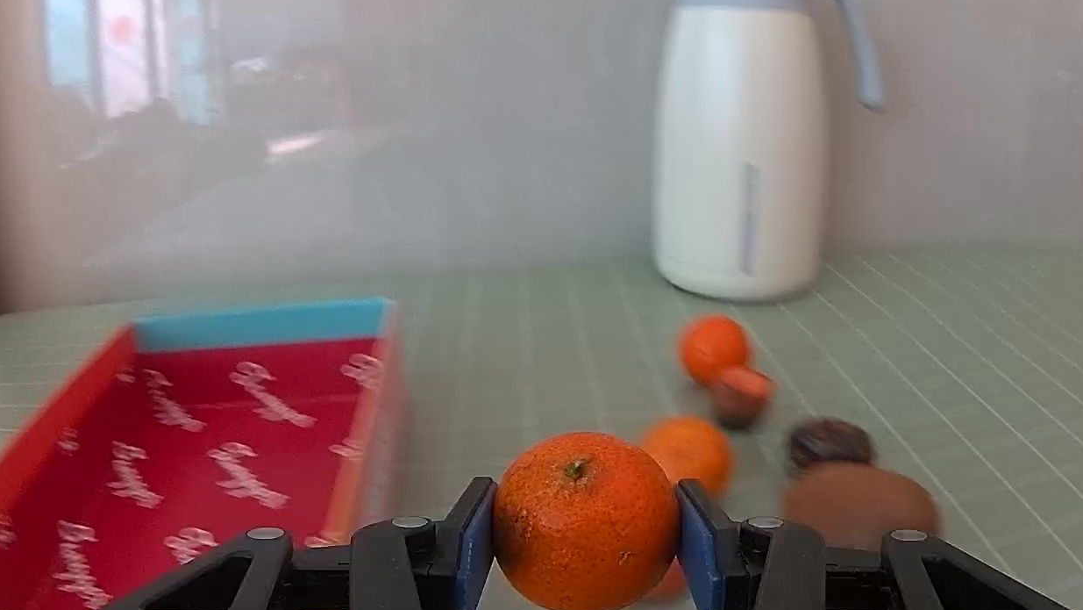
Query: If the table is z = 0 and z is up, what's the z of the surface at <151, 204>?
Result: 83 mm
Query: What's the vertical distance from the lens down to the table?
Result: 182 mm
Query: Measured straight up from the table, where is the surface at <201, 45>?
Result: 220 mm
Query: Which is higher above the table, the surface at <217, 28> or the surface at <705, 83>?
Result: the surface at <217, 28>
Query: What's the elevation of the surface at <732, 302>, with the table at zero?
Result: 0 mm
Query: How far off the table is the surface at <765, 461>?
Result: 0 mm
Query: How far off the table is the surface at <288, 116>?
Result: 141 mm
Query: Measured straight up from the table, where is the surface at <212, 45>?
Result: 217 mm
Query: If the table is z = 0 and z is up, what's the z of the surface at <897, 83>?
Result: 155 mm
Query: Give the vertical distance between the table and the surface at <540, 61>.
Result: 165 mm
